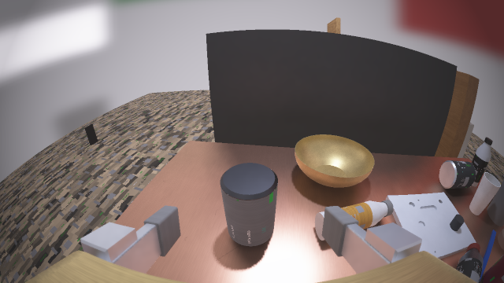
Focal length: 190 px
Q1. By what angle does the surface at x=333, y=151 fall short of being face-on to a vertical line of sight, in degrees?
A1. 45

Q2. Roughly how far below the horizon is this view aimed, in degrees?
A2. 27

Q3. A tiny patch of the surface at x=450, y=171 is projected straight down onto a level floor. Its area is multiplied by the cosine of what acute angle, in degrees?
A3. 90

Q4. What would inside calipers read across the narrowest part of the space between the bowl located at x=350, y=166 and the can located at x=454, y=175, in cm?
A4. 24.6

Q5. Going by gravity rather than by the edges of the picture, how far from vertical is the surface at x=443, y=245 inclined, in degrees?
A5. 90

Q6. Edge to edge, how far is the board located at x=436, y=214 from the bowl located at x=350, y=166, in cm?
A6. 6.4

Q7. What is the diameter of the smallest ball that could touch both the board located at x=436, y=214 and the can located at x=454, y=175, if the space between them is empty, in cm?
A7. 2.8

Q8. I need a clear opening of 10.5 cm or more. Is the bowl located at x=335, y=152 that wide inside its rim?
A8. Yep

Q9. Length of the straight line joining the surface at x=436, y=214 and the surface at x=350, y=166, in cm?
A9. 24.2

